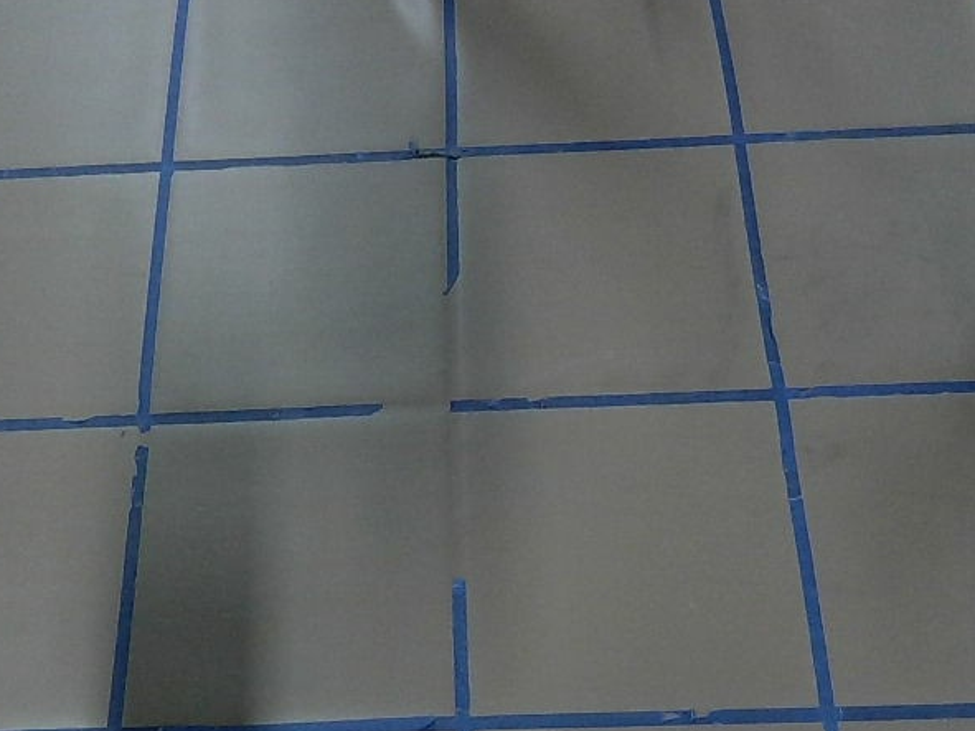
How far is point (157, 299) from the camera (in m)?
0.942
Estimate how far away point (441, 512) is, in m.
0.849
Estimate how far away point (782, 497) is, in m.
0.839
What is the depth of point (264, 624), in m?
0.823
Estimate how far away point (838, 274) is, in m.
0.912
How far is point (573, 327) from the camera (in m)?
0.906
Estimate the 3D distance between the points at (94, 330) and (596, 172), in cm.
43.3
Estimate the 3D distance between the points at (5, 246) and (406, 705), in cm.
51.4
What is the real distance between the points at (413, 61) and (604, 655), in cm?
55.4
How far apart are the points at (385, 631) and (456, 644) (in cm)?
5.1
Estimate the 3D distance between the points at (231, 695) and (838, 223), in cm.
60.2
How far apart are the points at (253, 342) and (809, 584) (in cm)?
45.7
